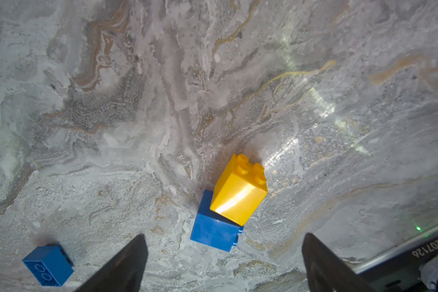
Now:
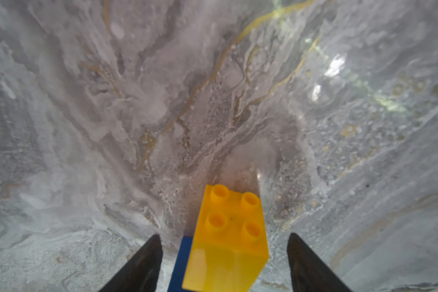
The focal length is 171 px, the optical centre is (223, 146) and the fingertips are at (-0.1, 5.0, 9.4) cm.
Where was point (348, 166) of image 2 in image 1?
[316, 160]
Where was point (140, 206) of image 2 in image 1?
[185, 160]
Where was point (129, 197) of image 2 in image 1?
[180, 152]
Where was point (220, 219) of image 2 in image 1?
[245, 168]
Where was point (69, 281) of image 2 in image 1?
[96, 215]
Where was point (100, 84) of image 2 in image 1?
[195, 80]
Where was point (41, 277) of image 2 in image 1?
[75, 207]
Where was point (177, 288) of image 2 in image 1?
[205, 210]
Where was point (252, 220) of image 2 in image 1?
[261, 174]
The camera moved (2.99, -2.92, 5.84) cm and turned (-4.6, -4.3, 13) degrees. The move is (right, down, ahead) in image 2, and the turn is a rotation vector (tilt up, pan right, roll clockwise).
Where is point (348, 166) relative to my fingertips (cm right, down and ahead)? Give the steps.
In image 1: (316, 160)
Lens distortion: small
With the camera's turn undone = (316, 160) rotated by (4.6, 4.3, -13) degrees = (333, 123)
Parallax in y = 123 - 166 = -43 px
Pixels from centre = 123 - 146 = -23 px
Depth = (focal length × move down - pixels from centre × move ahead) / parallax = (171 × (-2.92) - (-23) × 5.84) / (-43) = (-499.32 - (-134.32)) / (-43) = -365 / (-43) = 8.5 cm
Right of the camera = (x - centre x) × depth / focal length = (348 - 223) × 8.5 / 171 = 6.2 cm
Down from the camera = (y - centre y) × depth / focal length = (166 - 146) × 8.5 / 171 = 1.0 cm
Offset = (right, down, depth) - fingertips = (6.2, 1.0, 8.5) - (-0.1, 5.0, 9.4) = (6.3, -4.0, -0.9) cm
Between the fingers? no
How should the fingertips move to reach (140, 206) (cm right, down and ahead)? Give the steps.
In image 1: (185, 160)
Lens distortion: small
With the camera's turn undone = (185, 160) rotated by (4.6, 4.3, -13) degrees = (201, 153)
Parallax in x = 201 - 140 = 61 px
Pixels from centre = 201 - 223 = -22 px
Depth = (focal length × move right - pixels from centre × move ahead) / parallax = (171 × 2.99 - (-22) × 5.84) / 61 = (511.29 - (-128.48)) / 61 = 639.77 / 61 = 10.5 cm
Right of the camera ≈ -5.1 cm
Down from the camera ≈ 3.5 cm
Offset = (right, down, depth) - fingertips = (-5.1, 3.5, 10.5) - (-0.1, 5.0, 9.4) = (-5.0, -1.5, 1.1) cm
Between the fingers? no
